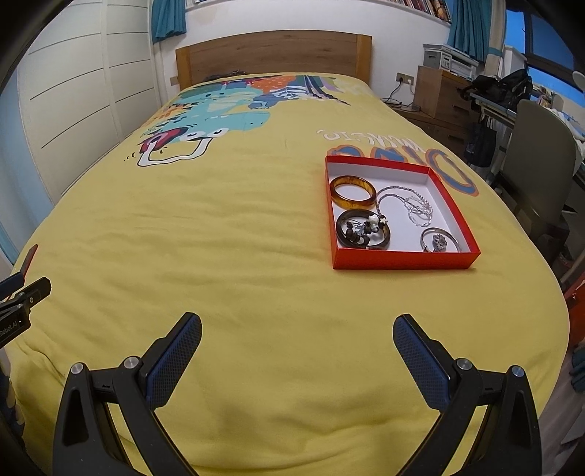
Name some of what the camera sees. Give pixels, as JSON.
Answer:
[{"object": "silver chain necklace", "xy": [417, 205]}, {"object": "translucent amber bangle", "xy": [353, 190]}, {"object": "silver bracelet", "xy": [440, 241]}]

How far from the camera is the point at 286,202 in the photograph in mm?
326

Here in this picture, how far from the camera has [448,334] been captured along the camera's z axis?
185mm

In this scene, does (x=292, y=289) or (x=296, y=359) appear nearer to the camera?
(x=296, y=359)

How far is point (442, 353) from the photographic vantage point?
0.224 feet

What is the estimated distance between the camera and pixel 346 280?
0.24 m

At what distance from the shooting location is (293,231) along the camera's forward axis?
290 mm

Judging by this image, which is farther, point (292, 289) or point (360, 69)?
point (360, 69)

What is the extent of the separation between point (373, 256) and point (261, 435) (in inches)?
8.10

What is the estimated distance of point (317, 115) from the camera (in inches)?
27.03

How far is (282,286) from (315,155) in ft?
0.99

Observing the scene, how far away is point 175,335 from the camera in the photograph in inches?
3.26

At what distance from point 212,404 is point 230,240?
198 mm

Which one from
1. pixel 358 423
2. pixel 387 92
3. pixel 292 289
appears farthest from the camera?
pixel 387 92

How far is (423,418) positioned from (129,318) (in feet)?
1.07

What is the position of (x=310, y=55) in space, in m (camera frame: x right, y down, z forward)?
(0.096, -1.474, 1.240)

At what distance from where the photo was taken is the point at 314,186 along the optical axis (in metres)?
0.35

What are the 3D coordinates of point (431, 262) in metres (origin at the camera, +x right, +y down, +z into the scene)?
(0.162, 0.016, 0.237)
